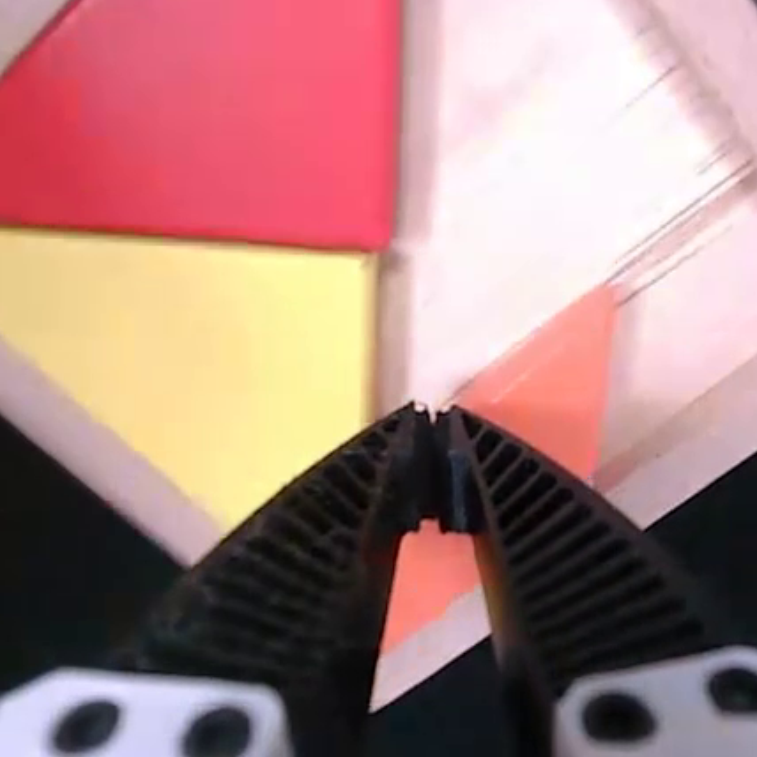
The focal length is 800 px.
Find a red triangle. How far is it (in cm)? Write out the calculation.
Position in the image: (209, 94)
Opposite edges: (10, 71), (399, 81)
Span in the image = √((399 - 10)² + (81 - 71)²) = 389 px
Physical span ≈ 5.1 cm
Depth = focal length · physical span / span in the image = 800 · 5.1 / 389 = 10.5 cm
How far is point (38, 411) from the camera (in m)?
0.125
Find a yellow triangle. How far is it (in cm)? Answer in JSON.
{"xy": [221, 356], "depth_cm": 12.1}
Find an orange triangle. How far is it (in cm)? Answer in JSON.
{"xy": [543, 391], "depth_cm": 12.6}
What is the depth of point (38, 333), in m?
0.121
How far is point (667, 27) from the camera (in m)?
0.110
